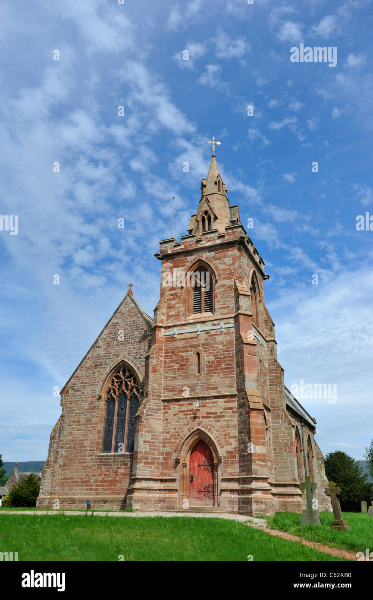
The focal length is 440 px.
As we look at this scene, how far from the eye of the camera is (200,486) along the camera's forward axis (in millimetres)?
19359

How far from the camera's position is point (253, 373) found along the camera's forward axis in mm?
19875

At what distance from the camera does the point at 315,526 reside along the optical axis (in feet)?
45.2

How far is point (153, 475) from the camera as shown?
19.8 m

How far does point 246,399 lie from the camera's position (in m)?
19.2

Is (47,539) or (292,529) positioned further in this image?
(292,529)

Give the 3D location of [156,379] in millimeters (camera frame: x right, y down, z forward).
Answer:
(-1465, 3917, 21688)

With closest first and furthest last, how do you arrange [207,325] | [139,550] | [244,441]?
[139,550], [244,441], [207,325]

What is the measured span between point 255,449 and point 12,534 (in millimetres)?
10180

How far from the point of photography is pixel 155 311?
2358 cm

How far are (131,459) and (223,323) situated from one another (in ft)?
26.2

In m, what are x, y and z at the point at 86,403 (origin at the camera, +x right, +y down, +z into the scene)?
(-5.45, 5.62, 23.98)

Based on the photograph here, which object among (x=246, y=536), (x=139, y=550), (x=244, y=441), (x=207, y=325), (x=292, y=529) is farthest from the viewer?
(x=207, y=325)

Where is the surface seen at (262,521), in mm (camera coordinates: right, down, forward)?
(2587, 7547, 15016)

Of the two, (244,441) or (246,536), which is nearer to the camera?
(246,536)

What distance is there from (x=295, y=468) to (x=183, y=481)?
5479 mm

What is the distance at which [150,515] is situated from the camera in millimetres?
15219

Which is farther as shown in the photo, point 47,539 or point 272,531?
point 272,531

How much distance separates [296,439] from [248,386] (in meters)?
10.7

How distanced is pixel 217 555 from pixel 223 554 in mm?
168

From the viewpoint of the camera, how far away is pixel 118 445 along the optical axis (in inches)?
875

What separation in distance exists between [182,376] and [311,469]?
1651 cm

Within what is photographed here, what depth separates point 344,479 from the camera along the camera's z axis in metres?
45.3
